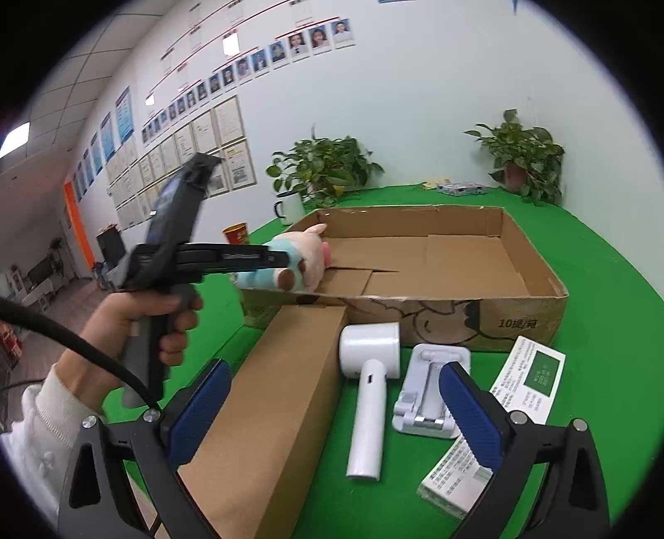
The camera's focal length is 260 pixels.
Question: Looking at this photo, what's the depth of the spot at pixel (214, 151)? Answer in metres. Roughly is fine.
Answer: Depth: 1.5 meters.

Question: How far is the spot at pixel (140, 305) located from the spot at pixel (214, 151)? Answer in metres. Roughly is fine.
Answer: About 1.7 meters.

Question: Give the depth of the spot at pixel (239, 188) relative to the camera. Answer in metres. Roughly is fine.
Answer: That's 1.5 meters.

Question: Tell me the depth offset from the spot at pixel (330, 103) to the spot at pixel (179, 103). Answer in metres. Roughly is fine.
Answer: by 0.2 meters

